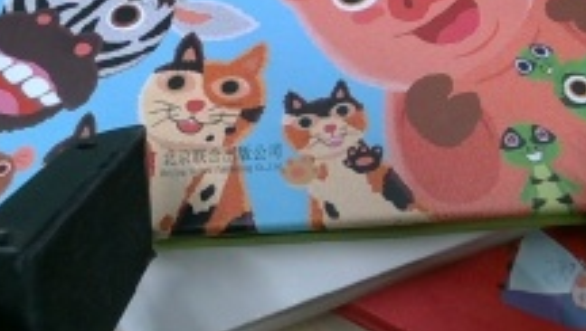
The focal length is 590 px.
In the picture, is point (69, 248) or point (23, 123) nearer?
point (69, 248)

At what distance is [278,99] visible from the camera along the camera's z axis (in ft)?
0.335

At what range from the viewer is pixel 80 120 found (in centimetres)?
10.2

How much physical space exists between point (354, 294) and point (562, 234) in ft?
0.144

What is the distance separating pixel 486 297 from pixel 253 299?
44mm

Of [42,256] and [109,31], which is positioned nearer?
[42,256]

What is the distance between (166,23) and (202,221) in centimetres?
4.1

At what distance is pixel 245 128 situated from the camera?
0.326 feet

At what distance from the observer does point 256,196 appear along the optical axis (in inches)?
3.73

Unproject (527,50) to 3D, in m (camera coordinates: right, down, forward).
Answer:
(0.042, -0.021, 0.103)

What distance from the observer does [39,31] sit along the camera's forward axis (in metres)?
0.113

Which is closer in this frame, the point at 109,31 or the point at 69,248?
the point at 69,248

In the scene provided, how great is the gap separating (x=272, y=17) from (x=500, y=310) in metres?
0.071

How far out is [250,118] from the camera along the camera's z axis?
0.329ft

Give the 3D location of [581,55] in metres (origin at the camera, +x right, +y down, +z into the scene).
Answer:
(0.052, -0.020, 0.102)

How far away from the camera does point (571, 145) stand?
9.4 cm

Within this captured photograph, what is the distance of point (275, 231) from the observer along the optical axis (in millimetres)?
94
